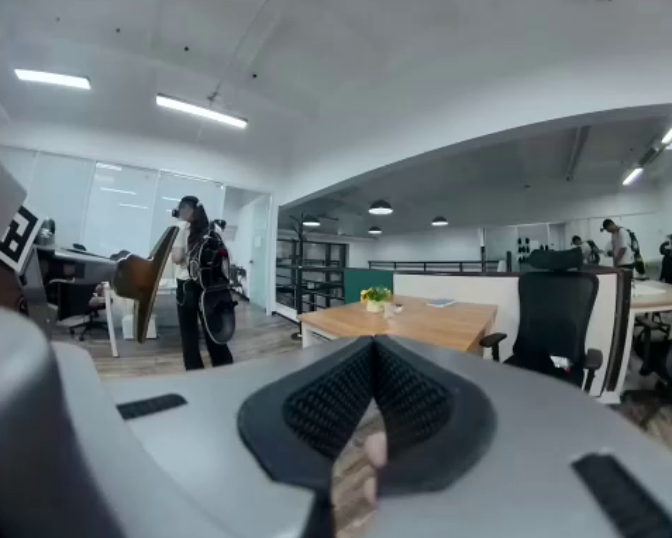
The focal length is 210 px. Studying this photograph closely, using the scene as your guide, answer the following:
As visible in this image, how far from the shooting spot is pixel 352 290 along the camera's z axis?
2429 mm

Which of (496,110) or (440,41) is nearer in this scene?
(496,110)

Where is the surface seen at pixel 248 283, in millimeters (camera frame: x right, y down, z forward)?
(-2030, 373, 4937)

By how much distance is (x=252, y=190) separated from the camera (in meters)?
3.808

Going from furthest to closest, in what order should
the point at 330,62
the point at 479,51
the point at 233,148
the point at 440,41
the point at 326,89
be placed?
the point at 233,148
the point at 326,89
the point at 330,62
the point at 440,41
the point at 479,51

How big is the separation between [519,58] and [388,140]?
1.578 m

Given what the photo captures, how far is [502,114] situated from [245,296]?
5.956 metres

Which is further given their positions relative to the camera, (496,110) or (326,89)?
(326,89)

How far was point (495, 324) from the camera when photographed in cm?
129.3

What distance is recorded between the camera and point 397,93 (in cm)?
187.7

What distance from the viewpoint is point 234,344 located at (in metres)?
2.739

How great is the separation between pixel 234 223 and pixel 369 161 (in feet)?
15.645

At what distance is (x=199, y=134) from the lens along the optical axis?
3.127m

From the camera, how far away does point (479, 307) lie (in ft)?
4.182

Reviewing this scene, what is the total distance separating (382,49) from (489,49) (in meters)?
1.428

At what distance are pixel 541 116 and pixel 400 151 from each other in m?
1.367

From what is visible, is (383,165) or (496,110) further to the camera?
(383,165)

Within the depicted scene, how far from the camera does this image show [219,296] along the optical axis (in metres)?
1.675

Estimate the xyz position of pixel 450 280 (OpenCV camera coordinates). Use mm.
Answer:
(903, 119, 1555)

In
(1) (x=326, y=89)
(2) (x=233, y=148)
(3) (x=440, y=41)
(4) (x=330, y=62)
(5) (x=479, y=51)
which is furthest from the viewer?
(2) (x=233, y=148)

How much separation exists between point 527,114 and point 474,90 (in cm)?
57.4

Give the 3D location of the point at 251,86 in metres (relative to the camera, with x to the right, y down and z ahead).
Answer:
(-1.460, -2.750, 2.547)

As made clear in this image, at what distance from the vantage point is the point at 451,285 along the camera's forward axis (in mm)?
1547
